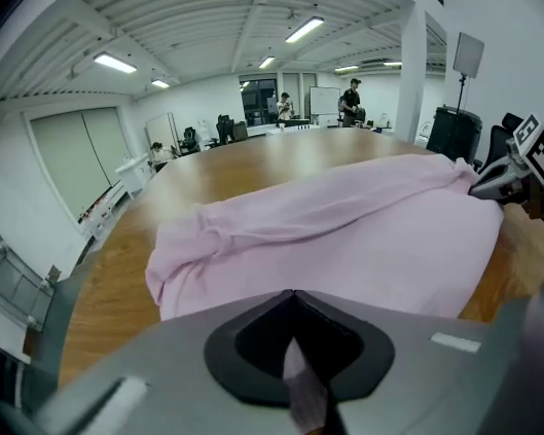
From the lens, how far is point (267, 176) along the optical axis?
1.042ft

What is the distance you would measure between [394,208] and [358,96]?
4177 mm

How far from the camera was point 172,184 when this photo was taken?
38.2 cm

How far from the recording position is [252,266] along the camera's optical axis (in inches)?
5.47

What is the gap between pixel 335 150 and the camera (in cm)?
40.0

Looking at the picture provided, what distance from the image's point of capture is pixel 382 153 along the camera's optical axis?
360 mm

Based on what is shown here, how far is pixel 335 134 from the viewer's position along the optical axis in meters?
0.59

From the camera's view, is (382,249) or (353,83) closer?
(382,249)

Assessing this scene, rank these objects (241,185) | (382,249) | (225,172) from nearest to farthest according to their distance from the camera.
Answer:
(382,249), (241,185), (225,172)

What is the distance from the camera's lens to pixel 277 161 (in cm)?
37.7

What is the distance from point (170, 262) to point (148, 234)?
0.11m

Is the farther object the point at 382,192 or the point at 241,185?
the point at 241,185

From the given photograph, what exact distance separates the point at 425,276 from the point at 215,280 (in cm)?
19.9

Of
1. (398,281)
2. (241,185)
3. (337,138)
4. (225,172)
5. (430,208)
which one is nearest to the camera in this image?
(398,281)

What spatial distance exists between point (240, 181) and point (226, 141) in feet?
12.39

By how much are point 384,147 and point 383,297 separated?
0.51 m

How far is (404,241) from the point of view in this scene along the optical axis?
5.29 inches

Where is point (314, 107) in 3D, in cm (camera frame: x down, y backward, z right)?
(-354.2, -422.2, 127.8)

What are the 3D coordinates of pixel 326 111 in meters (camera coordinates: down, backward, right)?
(-3.553, -4.362, 1.743)

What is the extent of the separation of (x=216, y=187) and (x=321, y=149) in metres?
0.31

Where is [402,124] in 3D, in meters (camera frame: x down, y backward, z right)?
(-1.210, -1.407, 1.650)

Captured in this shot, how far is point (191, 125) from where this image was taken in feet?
16.74
